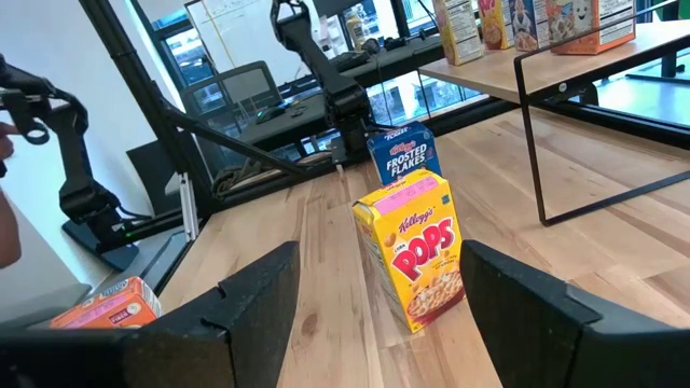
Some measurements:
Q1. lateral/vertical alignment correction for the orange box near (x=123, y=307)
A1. Left 19.4 cm; down 12.7 cm.

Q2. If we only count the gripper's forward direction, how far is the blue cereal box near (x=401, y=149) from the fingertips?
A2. 31.4 cm.

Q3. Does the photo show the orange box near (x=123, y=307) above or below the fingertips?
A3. Below.

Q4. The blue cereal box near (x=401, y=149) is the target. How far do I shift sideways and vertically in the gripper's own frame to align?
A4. Right 4.8 cm; down 4.0 cm.

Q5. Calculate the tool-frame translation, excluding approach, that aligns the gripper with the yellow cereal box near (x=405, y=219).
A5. Right 3.1 cm; down 5.8 cm.

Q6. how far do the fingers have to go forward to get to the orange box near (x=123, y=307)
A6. 13.2 cm.

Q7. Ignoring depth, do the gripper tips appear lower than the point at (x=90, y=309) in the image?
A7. No.

